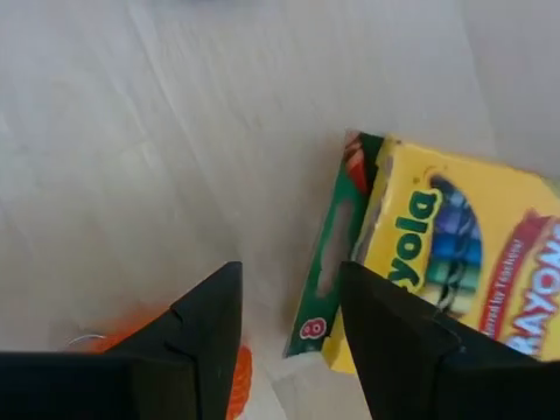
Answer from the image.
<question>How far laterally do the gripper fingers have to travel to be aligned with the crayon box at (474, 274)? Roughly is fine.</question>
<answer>5 cm right</answer>
